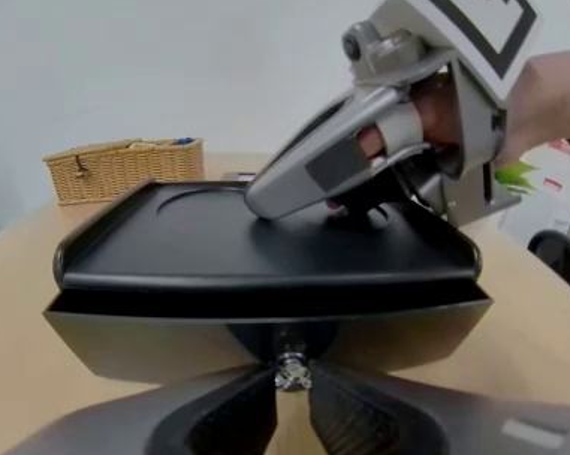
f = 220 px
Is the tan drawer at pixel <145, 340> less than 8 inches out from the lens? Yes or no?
yes
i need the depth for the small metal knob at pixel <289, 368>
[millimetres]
99 millimetres
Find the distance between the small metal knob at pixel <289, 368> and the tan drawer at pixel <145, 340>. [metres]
0.081 metres
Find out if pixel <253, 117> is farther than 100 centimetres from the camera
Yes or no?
no
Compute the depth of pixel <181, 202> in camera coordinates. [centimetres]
17.0 centimetres
